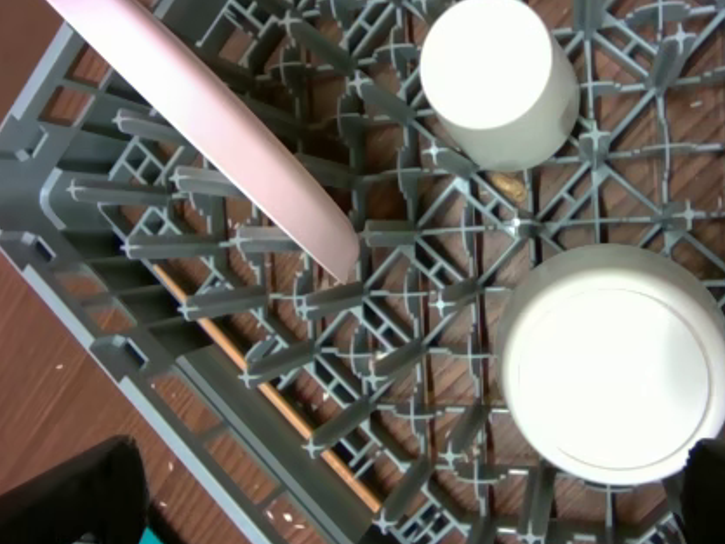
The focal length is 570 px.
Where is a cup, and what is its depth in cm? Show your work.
Location: (499, 84)
Endpoints: (441, 122), (556, 44)
Size in pixels = √((556 - 441)² + (122 - 44)²) = 139 px
Physical size ≈ 5.7 cm
Depth = focal length · physical size / size in pixels = 570 · 5.7 / 139 = 23.4 cm
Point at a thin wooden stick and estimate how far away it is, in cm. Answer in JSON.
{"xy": [171, 284], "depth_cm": 40.7}
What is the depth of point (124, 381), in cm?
31.7
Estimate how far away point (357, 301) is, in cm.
35.1
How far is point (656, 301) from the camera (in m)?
0.242
